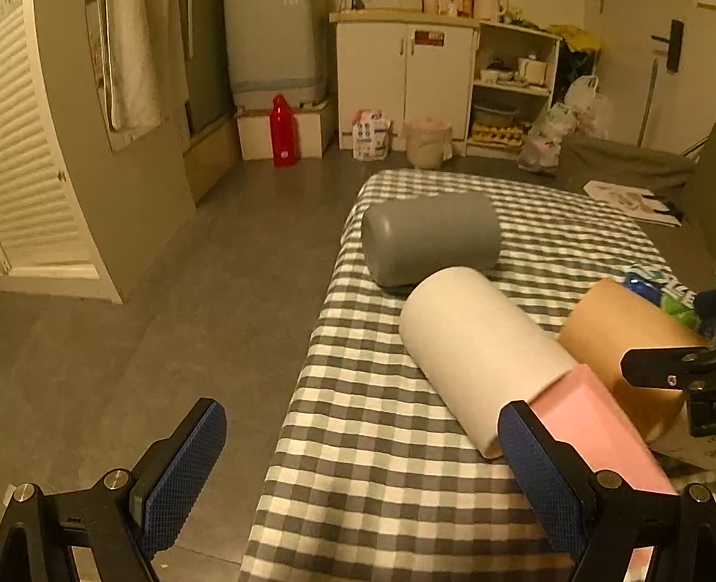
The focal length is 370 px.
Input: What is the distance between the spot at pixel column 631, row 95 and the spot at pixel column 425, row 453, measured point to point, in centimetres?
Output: 205.3 cm
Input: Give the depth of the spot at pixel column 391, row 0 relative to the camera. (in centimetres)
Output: 169.7 cm
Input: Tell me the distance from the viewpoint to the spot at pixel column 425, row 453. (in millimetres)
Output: 197 mm
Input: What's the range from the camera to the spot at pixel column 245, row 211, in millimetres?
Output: 1500 mm
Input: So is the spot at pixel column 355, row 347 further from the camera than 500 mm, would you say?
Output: no
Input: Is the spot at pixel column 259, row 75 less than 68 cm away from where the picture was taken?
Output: no
